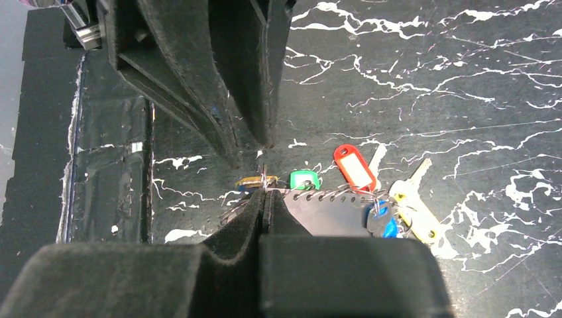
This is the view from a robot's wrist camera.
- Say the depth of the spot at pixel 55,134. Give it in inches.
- 10.4 in
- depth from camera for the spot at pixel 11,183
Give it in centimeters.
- 25.2 cm
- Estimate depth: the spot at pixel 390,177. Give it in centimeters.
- 25.3 cm
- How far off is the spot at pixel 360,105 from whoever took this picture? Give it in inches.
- 10.8 in
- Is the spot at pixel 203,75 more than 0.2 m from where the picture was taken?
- no
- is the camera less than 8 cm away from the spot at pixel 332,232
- no
